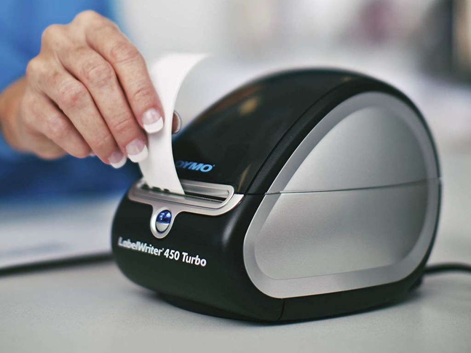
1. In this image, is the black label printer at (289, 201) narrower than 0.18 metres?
Yes
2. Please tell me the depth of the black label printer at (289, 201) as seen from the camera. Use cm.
47.9 centimetres
